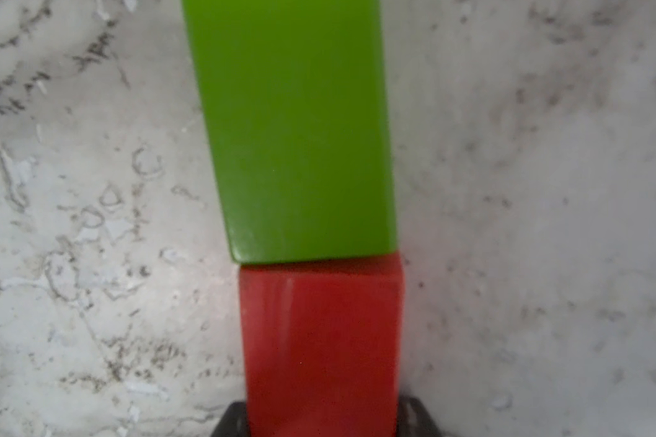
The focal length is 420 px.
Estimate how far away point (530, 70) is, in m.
0.073
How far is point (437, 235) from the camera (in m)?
0.083
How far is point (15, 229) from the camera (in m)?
0.094
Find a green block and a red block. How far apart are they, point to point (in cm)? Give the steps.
Green block: pixel (281, 48), depth ≈ 6.2 cm
Red block: pixel (322, 336), depth ≈ 7.5 cm
Gap in the image plane ≈ 4.4 cm
Depth gap = 7.5 - 6.2 = 1.3 cm
Straight-line distance = √(gap in the image plane² + depth gap²) = √(4.4² + 1.3²) = 4.6 cm
